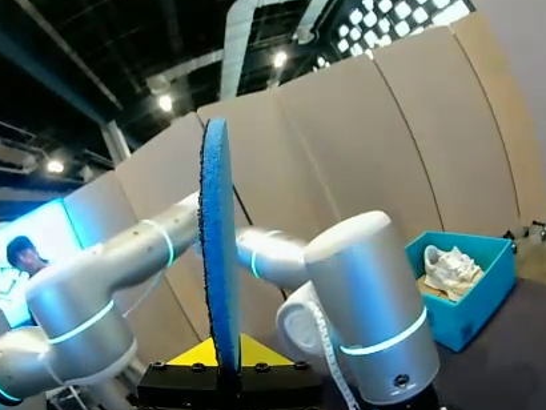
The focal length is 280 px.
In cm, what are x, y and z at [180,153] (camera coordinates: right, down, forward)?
(-58.9, -34.1, 172.6)

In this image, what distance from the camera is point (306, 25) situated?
5.256 meters

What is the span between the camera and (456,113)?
1717 mm

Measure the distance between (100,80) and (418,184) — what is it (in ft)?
18.245

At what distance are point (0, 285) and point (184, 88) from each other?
5.672 meters

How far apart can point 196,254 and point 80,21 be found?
4085 millimetres

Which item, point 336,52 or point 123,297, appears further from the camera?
point 336,52

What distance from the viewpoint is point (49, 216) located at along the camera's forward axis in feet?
4.705

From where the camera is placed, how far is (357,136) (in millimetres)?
1979

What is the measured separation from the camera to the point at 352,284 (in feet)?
0.735

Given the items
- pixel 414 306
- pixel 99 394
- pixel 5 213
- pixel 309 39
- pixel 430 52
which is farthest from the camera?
pixel 309 39

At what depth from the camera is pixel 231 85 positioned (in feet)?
19.542

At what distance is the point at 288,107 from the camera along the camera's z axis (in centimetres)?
197.4

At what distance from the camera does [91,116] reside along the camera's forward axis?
460.9 centimetres

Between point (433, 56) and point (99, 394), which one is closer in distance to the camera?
point (99, 394)

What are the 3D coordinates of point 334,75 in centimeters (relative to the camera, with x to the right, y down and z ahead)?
(48.6, -97.2, 191.5)

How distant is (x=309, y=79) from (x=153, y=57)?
4.325 meters

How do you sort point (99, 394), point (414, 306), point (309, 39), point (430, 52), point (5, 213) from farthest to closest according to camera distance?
point (309, 39), point (5, 213), point (430, 52), point (99, 394), point (414, 306)

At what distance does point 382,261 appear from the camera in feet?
0.732

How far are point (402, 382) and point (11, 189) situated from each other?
678.9cm

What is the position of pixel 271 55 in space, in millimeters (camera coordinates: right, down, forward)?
(62, -3530, 5945)

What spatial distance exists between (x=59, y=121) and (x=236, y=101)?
204.56 inches

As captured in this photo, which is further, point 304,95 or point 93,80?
point 93,80
